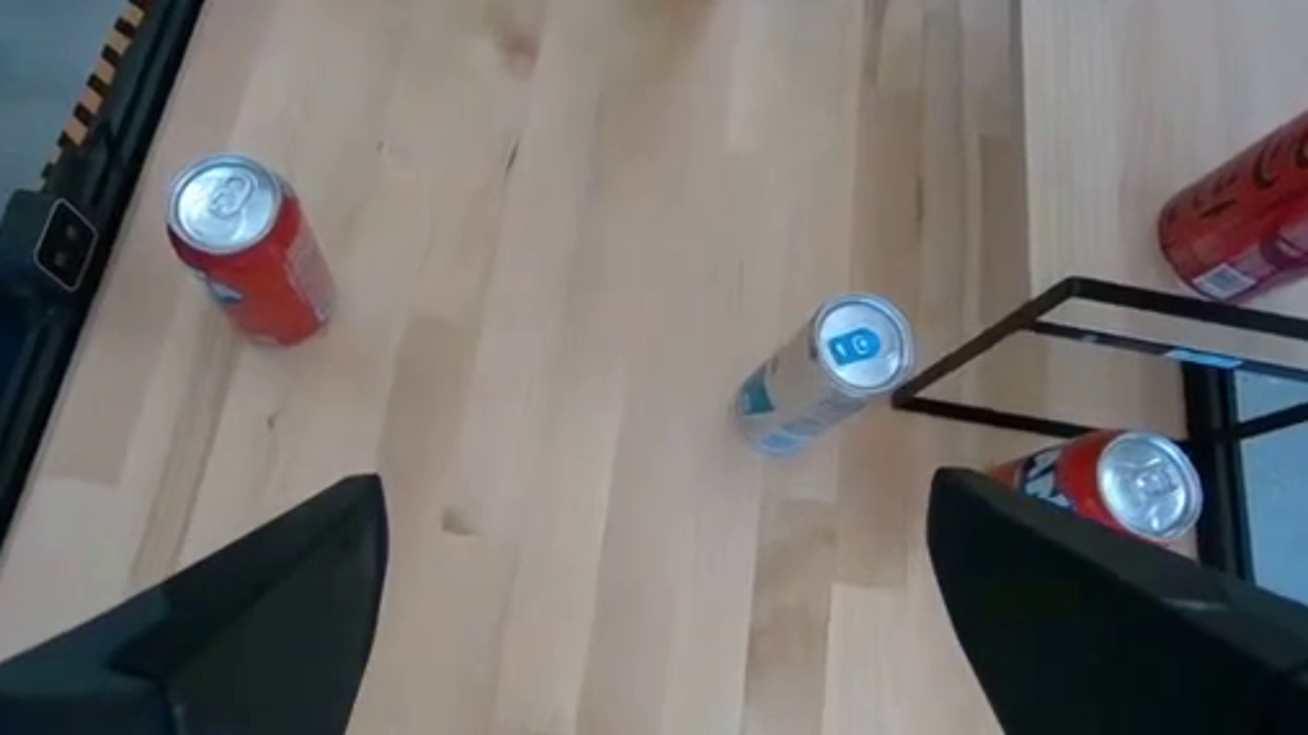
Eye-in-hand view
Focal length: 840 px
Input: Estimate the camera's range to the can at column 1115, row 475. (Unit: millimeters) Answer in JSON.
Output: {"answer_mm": 413}
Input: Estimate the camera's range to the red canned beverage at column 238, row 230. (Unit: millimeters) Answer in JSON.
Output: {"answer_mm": 400}
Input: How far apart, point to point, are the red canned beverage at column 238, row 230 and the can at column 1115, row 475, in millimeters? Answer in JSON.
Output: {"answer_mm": 445}
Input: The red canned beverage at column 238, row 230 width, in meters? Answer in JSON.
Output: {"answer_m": 0.060}
